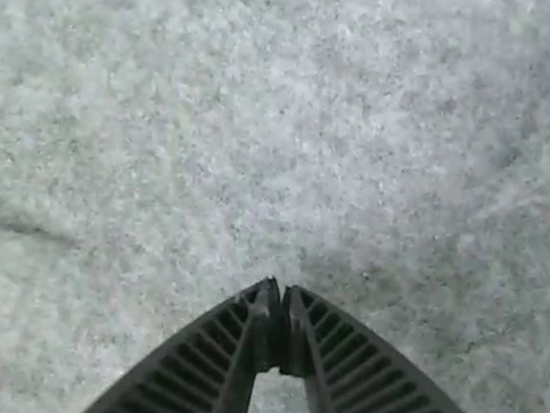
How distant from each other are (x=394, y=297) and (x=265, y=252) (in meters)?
0.04

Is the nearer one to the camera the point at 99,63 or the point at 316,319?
the point at 316,319

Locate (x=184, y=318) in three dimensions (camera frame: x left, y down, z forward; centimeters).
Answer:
(2.4, 2.9, 15.2)

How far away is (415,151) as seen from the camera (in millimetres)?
160

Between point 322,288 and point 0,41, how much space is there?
0.372 feet

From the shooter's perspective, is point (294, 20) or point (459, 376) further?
point (294, 20)

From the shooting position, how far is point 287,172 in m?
0.16

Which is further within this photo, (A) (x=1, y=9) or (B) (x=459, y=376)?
(A) (x=1, y=9)

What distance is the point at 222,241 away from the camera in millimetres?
157

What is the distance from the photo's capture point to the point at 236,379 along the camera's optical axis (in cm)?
10.3

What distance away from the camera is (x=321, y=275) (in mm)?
154

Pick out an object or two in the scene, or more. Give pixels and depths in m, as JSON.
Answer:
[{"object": "plain grey felt mat", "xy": [478, 93], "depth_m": 0.162}]

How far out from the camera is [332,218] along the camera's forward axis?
0.515ft

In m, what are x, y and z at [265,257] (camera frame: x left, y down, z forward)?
(0.003, 0.014, 0.155)

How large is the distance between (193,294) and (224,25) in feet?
0.25

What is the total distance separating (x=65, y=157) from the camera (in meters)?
0.16

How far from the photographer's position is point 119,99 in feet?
0.54

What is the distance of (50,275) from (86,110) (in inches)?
1.81
